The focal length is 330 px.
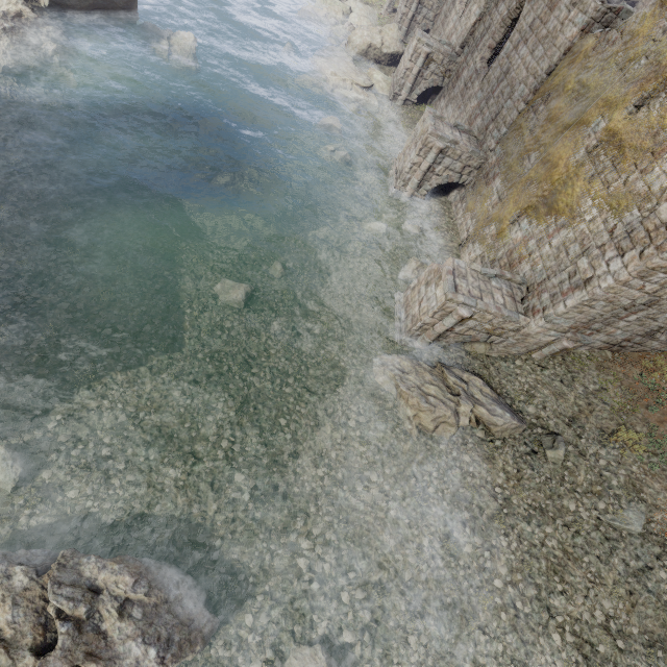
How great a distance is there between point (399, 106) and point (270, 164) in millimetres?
11667

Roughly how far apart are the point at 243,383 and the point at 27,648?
6.65 m

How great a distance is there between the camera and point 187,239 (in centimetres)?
1330

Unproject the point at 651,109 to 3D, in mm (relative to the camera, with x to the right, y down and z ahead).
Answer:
(9062, -6363, 9492)

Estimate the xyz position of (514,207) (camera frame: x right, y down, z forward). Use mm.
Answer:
(7222, -5016, 13320)

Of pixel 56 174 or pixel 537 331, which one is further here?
pixel 56 174

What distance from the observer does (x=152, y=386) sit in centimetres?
980

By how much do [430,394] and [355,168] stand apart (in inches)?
551

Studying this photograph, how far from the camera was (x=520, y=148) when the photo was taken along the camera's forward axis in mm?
13930

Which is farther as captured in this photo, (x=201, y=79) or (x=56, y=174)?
(x=201, y=79)

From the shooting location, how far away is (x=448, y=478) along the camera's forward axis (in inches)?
410

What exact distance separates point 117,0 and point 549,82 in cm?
2031

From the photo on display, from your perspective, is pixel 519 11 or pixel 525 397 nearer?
pixel 525 397

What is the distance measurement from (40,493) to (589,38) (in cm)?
2156

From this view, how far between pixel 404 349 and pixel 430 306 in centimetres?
214

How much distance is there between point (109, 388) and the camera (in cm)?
939

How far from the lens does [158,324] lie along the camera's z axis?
10.9 meters

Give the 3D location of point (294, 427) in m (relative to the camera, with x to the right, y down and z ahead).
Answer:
(-1.21, 2.92, 10.33)

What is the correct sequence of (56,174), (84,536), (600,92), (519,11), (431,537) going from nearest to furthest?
(84,536) → (431,537) → (600,92) → (56,174) → (519,11)

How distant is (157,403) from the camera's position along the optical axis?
9586mm

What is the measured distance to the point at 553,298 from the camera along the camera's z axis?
35.5ft

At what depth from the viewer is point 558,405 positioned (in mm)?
12047

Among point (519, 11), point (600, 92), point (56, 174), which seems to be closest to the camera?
point (600, 92)
